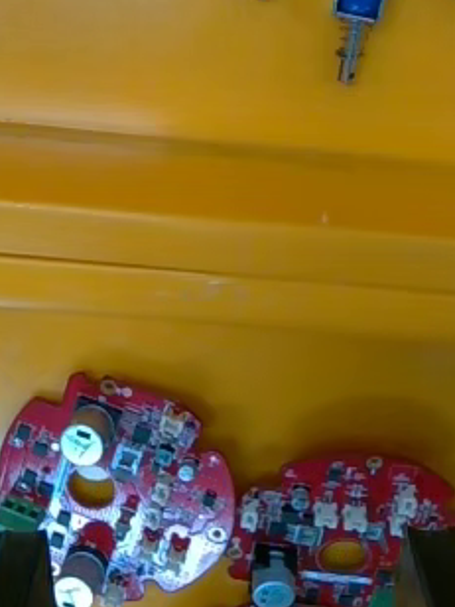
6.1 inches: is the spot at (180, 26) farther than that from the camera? Yes.
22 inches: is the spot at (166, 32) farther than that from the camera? No.
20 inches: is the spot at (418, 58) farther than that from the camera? No.
